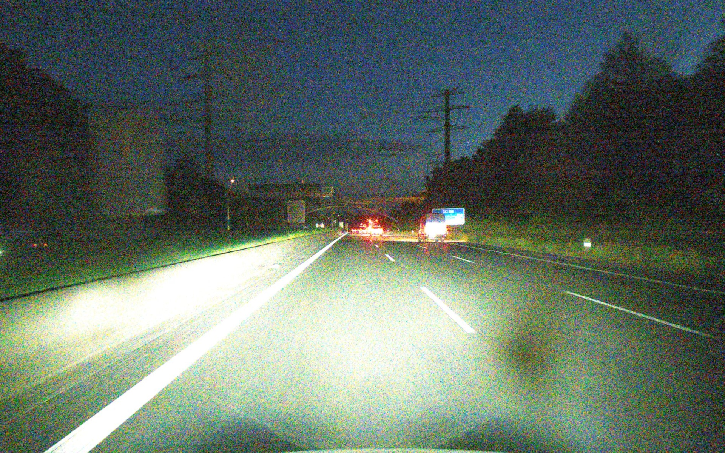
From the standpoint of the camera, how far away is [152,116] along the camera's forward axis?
12624 mm

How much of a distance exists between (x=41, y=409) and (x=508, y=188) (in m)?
74.4

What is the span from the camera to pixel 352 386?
230 inches

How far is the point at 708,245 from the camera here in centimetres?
2690

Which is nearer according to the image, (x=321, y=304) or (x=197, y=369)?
(x=197, y=369)

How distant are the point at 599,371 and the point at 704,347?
2.36 meters

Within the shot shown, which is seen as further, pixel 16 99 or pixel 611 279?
pixel 16 99

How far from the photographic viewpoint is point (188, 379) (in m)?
6.08

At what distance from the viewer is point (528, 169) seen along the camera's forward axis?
234 ft

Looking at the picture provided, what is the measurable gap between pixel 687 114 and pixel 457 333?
93.1 feet

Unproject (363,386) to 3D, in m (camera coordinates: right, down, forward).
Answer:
(-0.05, 1.49, 5.84)

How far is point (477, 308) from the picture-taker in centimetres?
1156

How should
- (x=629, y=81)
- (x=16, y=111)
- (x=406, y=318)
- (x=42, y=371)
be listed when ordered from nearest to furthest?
(x=42, y=371), (x=406, y=318), (x=16, y=111), (x=629, y=81)

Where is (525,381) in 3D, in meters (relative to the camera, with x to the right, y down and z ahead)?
(1.56, 1.51, 6.07)

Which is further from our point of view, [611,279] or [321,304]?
[611,279]

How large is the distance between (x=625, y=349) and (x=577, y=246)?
27.8 m

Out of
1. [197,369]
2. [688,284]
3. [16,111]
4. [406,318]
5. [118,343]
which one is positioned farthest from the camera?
[16,111]

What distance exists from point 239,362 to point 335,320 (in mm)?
3171

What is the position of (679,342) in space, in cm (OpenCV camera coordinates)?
(417, 154, 818)

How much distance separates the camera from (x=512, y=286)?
15.8 meters

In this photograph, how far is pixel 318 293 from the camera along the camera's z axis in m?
13.7

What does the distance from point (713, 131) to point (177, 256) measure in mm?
28821

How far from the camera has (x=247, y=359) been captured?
698 cm
